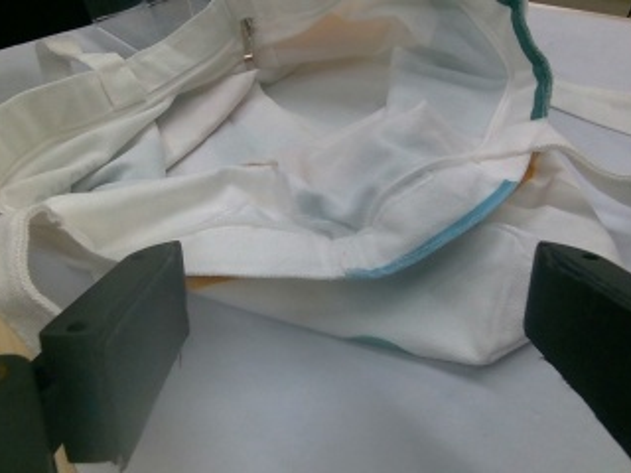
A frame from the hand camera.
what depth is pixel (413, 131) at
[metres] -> 0.191 m.
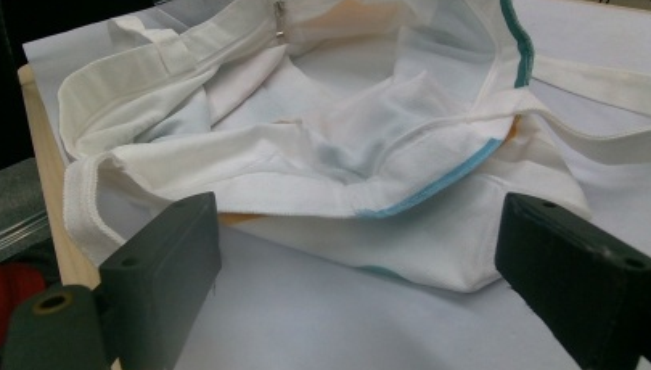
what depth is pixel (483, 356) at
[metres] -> 0.135 m.
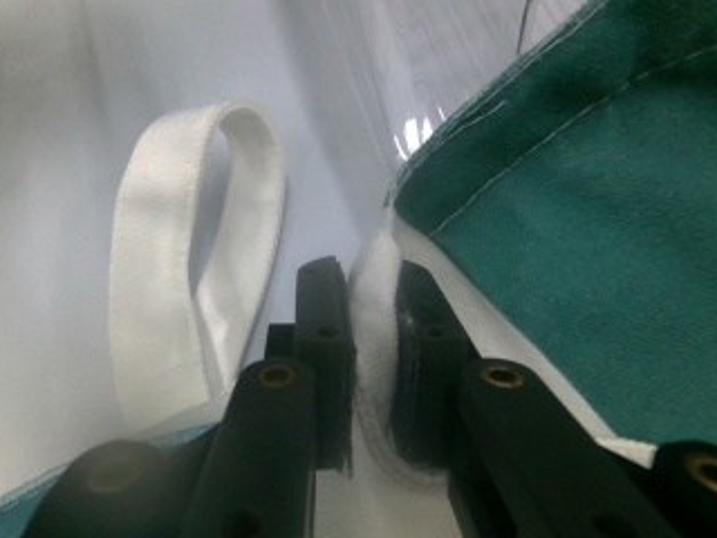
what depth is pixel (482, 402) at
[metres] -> 0.066 m.
